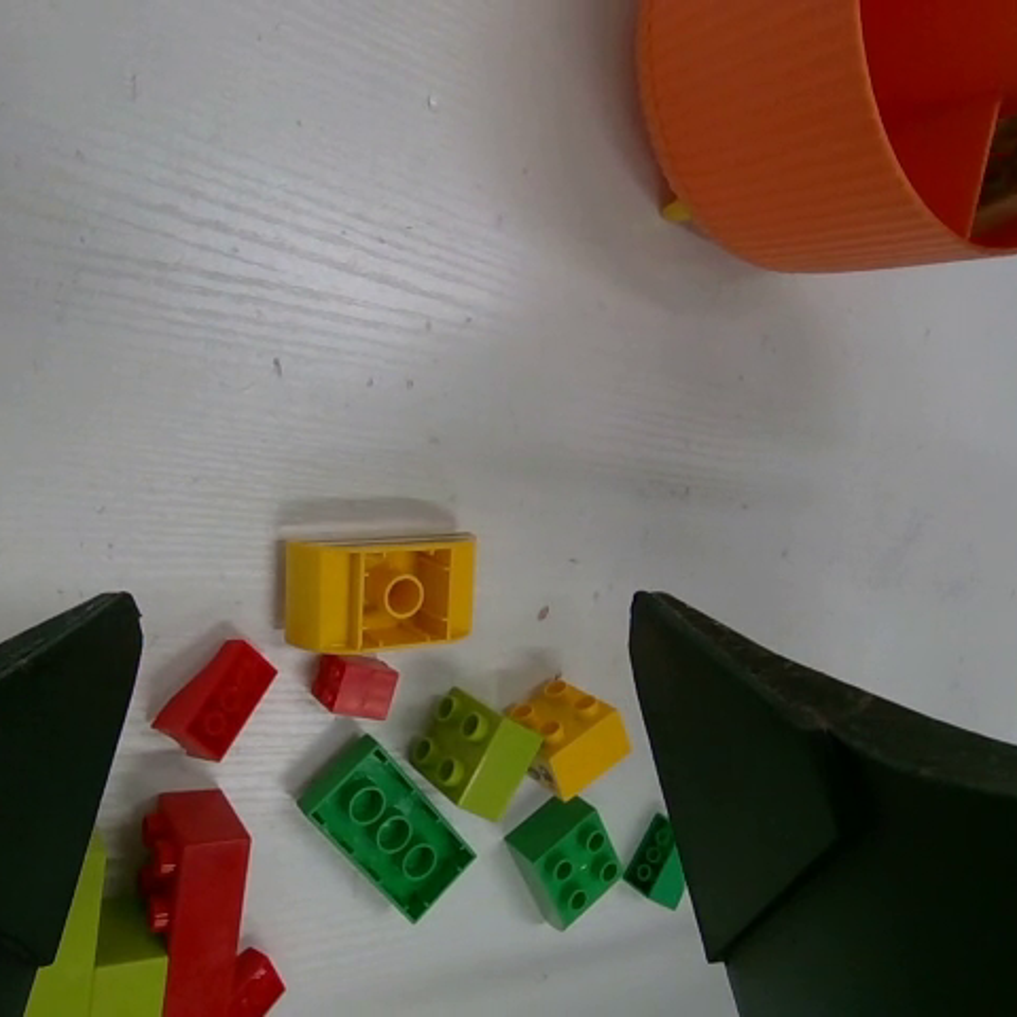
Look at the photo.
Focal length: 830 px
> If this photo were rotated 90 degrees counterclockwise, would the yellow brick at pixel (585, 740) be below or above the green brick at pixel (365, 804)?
above
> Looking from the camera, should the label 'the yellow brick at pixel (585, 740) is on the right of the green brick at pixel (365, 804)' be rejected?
no
